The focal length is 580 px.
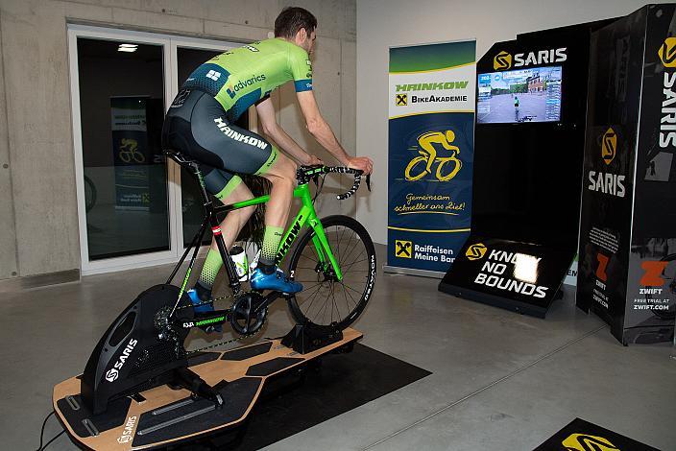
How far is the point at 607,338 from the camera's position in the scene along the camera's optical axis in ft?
12.6

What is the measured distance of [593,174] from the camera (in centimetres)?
421

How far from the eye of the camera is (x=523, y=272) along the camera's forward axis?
4.53 metres

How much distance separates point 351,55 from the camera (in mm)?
7285

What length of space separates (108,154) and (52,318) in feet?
6.60

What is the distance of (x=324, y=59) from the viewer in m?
7.00

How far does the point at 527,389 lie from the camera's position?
3105mm

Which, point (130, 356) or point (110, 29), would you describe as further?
point (110, 29)

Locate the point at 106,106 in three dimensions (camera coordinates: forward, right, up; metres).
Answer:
(5.65, -2.25, 1.15)

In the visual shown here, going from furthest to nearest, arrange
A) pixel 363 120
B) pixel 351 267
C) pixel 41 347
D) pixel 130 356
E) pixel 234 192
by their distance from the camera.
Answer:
pixel 363 120 > pixel 351 267 > pixel 41 347 > pixel 234 192 > pixel 130 356

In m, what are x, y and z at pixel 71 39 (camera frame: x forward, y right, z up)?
(5.26, -2.40, 1.67)

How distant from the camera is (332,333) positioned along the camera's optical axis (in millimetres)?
3342

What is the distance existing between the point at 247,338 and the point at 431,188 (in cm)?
232

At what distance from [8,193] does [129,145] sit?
127 cm

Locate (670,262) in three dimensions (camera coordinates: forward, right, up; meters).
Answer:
(3.62, 2.06, -0.23)

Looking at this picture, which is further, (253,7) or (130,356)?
(253,7)

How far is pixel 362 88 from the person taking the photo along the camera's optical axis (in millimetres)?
7293

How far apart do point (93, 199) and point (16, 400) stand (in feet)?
9.97

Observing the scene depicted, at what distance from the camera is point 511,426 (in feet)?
8.94

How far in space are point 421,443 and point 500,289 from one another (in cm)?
220

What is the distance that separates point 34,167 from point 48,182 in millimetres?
175

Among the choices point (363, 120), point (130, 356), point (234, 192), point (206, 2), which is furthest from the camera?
point (363, 120)

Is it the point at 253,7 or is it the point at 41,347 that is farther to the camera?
the point at 253,7
